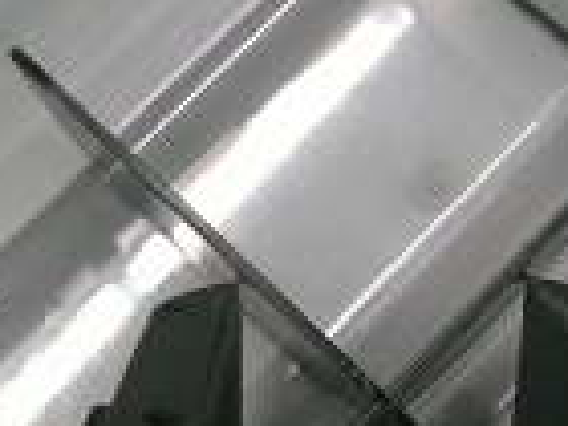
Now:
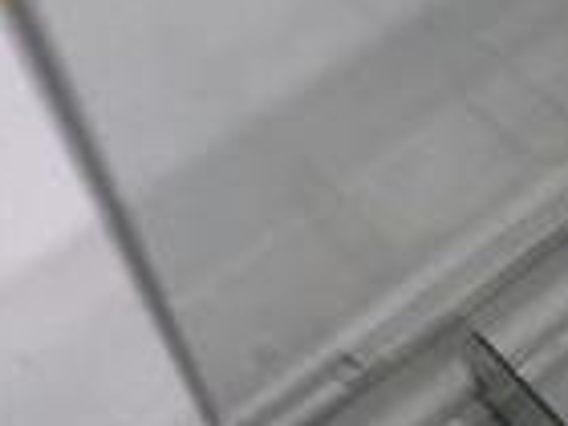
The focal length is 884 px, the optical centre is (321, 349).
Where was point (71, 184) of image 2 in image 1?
out of view
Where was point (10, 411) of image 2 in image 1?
out of view
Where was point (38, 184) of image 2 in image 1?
out of view
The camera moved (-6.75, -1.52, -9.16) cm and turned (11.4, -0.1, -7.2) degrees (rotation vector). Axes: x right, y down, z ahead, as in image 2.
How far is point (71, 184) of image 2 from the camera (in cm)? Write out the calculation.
Same point in image 1: out of view, so can't triangulate
Depth ≈ 24.4 cm
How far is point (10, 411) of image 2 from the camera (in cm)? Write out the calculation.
Same point in image 1: out of view, so can't triangulate
Depth ≈ 21.9 cm
